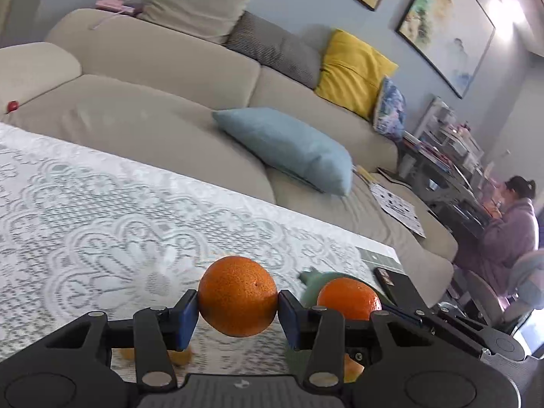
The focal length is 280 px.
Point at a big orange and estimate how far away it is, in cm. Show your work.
Pixel: (236, 291)
Opposite edges: (237, 256), (237, 337)
Apparent size = 337 - 256 = 81 px
Actual size ≈ 4.2 cm
Depth = focal length × actual size / apparent size = 280 × 4.2 / 81 = 14.5 cm
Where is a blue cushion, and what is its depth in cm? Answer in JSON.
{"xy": [287, 144], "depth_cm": 76.5}
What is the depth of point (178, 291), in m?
0.323
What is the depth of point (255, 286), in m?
0.139
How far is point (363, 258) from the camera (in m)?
0.623
